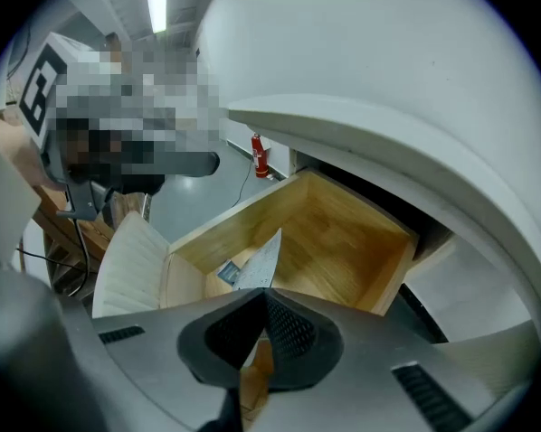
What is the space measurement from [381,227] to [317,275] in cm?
13.4

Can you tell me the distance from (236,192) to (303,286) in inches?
48.32

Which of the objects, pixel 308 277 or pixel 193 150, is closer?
pixel 193 150

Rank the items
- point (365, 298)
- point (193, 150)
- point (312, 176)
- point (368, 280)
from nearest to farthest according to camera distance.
point (193, 150) → point (365, 298) → point (368, 280) → point (312, 176)

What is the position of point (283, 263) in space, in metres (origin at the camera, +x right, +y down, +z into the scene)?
(0.025, 0.089, 0.247)

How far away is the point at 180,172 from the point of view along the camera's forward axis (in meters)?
0.101

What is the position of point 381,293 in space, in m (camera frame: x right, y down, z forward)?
(0.122, 0.083, 0.113)

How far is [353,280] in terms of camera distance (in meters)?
0.205

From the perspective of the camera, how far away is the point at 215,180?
1510 mm

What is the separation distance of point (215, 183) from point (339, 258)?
151.8 cm

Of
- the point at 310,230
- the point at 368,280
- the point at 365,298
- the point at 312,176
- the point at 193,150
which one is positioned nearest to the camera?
the point at 193,150

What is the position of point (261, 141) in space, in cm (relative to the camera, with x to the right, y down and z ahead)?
(-8.4, -68.7, 117.2)

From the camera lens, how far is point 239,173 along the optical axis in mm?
1569

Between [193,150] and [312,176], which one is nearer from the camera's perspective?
[193,150]

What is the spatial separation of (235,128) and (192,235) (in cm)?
199.0

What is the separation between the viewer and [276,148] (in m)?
1.162

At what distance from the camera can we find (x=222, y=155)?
197.3 centimetres

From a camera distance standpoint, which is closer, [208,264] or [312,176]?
[208,264]

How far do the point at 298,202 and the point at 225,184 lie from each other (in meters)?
1.304

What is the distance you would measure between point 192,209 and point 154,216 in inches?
18.56

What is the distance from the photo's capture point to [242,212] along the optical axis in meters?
0.205

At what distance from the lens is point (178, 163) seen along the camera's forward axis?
0.308 feet

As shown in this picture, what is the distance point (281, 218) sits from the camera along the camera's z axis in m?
0.289
